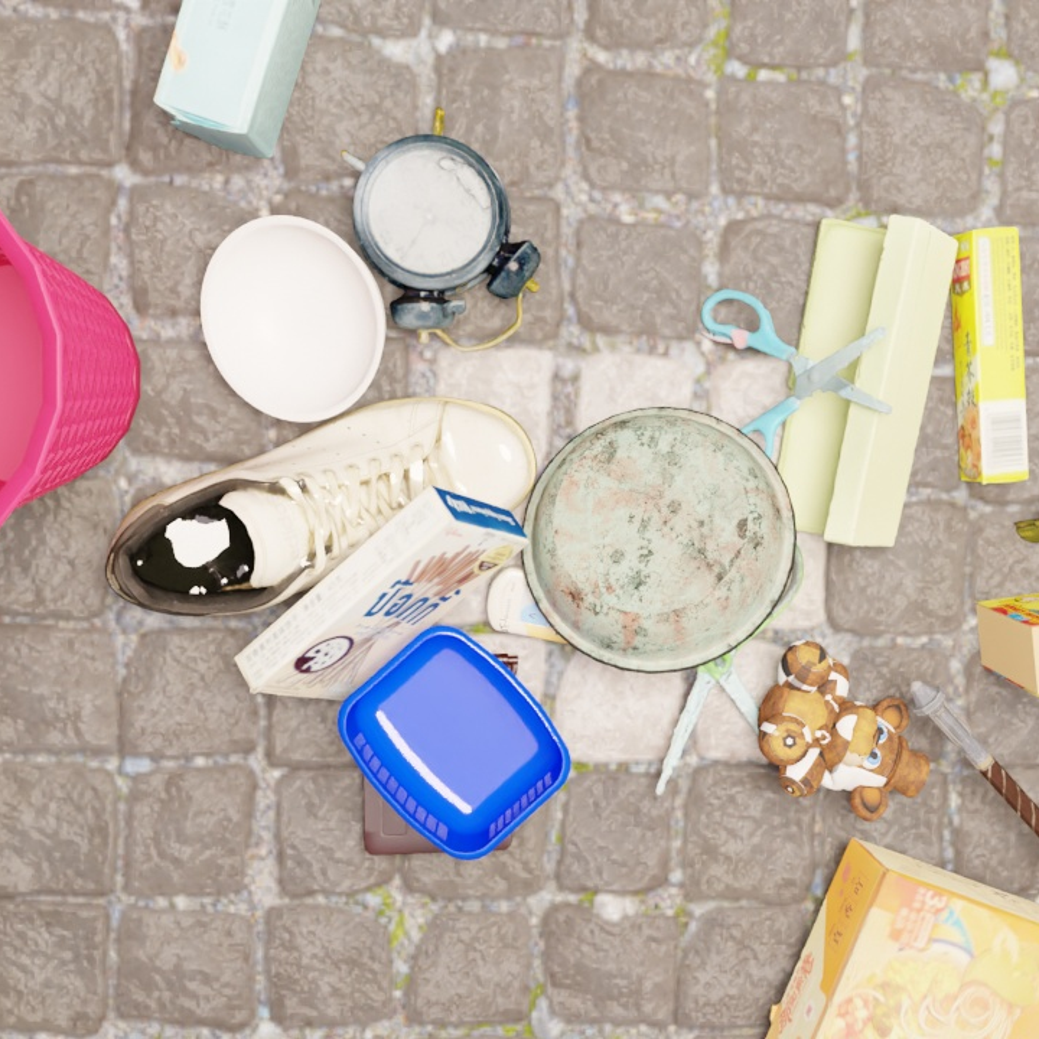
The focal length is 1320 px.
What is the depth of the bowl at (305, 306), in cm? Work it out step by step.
Edge pixels: (293, 216), (293, 422)
Physical size parallel to the image plane ≈ 11.4 cm
Apparent size = 422 − 216 = 206 px
Depth = focal length × physical size / apparent size = 1320 × 11.4 / 206 = 73.0 cm
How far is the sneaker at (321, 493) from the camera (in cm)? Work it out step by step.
Edge pixels: (111, 588), (519, 425)
Physical size parallel to the image plane ≈ 23.8 cm
Apparent size = √((519 − 111)² + (588 − 425)²) = 439 px
Depth = focal length × physical size / apparent size = 1320 × 23.8 / 439 = 71.6 cm
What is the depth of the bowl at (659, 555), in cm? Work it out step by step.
Edge pixels: (522, 554), (798, 552)
Physical size parallel to the image plane ≈ 15.3 cm
Apparent size = √((798 − 522)² + (554 − 552)²) = 276 px
Depth = focal length × physical size / apparent size = 1320 × 15.3 / 276 = 73.2 cm
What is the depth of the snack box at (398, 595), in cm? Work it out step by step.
Edge pixels: (270, 693), (490, 505)
Physical size parallel to the image plane ≈ 15.7 cm
Apparent size = √((490 − 270)² + (693 − 505)²) = 289 px
Depth = focal length × physical size / apparent size = 1320 × 15.7 / 289 = 71.7 cm
